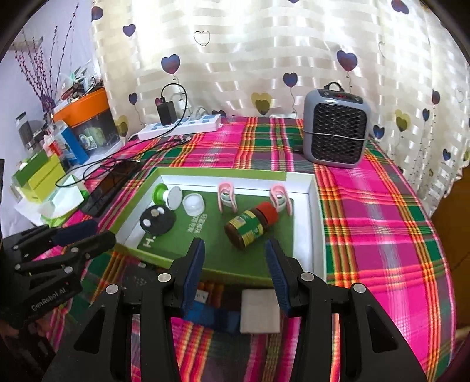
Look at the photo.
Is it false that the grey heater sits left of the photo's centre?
Yes

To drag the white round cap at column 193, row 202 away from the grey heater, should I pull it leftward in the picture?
Yes

